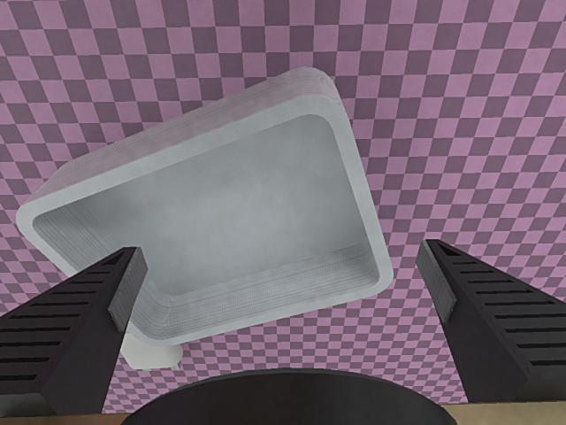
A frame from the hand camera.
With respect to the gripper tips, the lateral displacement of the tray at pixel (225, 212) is 0.029 m left.
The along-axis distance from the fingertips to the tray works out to 0.069 m.
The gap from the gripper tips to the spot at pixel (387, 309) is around 0.158 m.
